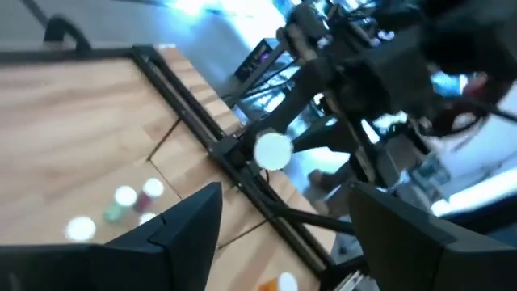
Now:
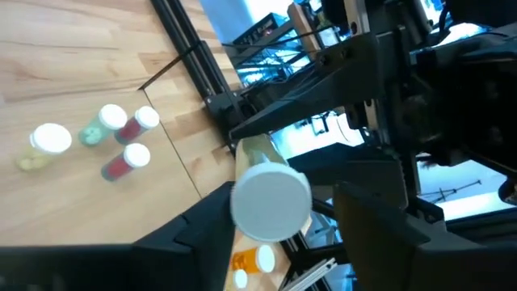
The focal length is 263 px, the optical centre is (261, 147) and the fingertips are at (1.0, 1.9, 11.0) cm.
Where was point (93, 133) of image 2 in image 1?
[113, 211]
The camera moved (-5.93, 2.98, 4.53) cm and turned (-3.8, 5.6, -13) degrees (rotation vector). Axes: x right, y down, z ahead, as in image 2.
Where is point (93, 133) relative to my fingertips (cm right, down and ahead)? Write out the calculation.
Match in image 1: (113, 211)
Lens distortion: small
Without the rotation = (113, 211) rotated by (3.8, -5.6, 13) degrees = (69, 157)
Disparity in x = 69 - 93 = -24 px
Pixels from centre = 69 - 261 = -192 px
Depth = (focal length · move right - pixels from centre · move ahead) / disparity = (263 · (-5.93) - (-192) · 4.53) / (-24) = (-1559.59 - (-869.76)) / (-24) = -689.83 / (-24) = 28.7 cm
Right of the camera ≈ -18.5 cm
Down from the camera ≈ -1.6 cm
From the fingertips = (right, down, depth) - fingertips = (-18.5, -1.6, 28.7) - (1.0, 1.9, 11.0) = (-19.5, -3.5, 17.7) cm
Between the fingers? no
